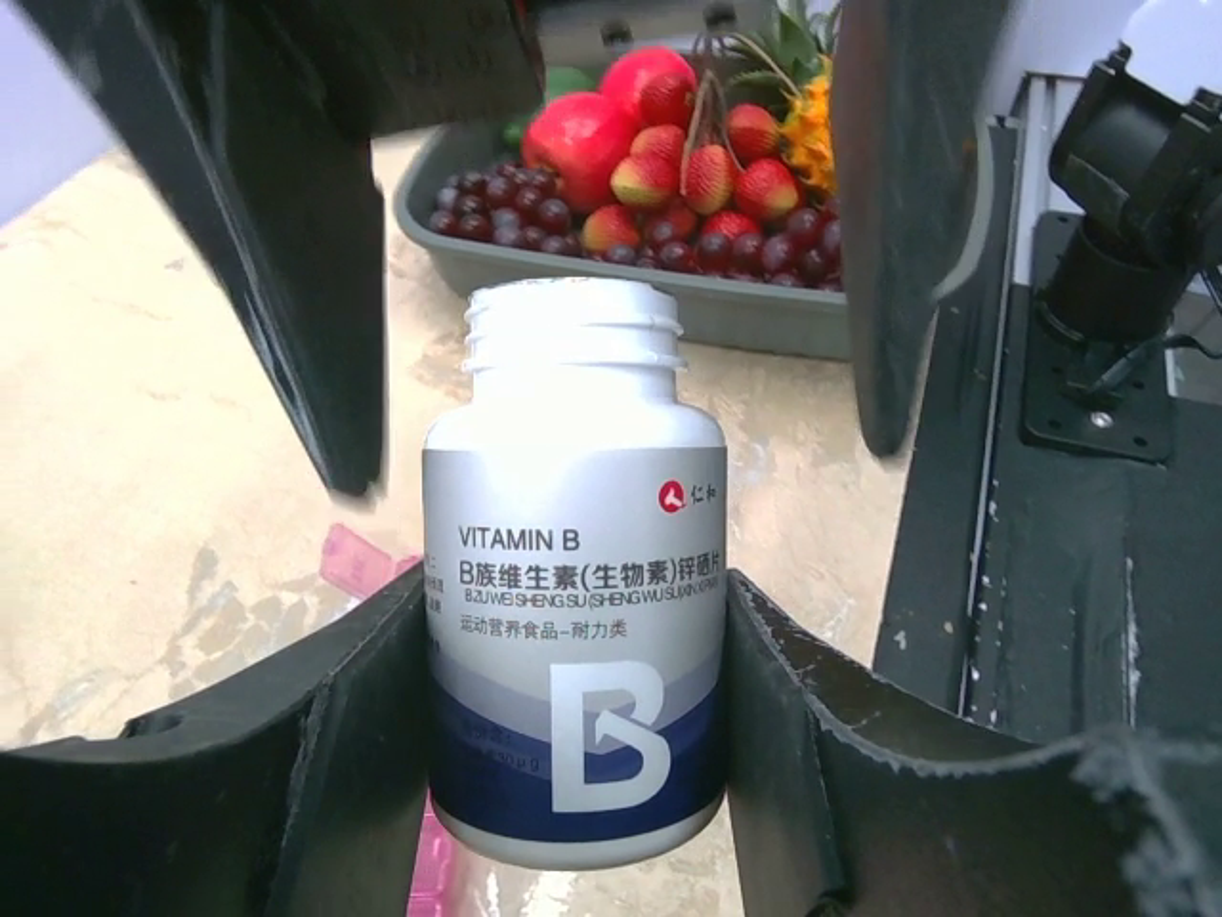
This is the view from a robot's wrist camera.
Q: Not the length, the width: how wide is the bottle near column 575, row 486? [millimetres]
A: 47mm
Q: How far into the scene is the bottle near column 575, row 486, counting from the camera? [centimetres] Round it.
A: 10cm
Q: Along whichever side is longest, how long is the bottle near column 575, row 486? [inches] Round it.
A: 3in
